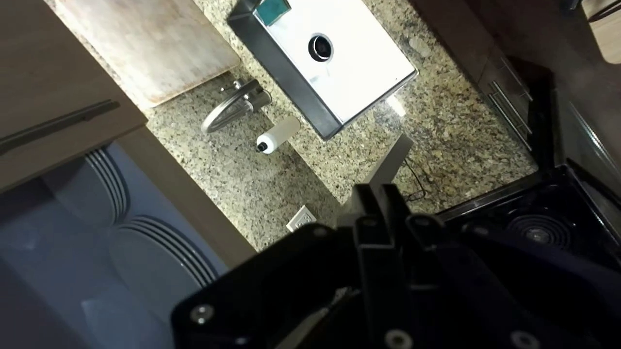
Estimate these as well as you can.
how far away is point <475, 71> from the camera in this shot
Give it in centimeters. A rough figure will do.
98
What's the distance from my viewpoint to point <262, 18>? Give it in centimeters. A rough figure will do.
124
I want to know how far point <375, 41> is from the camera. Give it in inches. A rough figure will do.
44
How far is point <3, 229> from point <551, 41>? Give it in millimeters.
1878
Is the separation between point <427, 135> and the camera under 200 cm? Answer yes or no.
yes
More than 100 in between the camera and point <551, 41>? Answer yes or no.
no
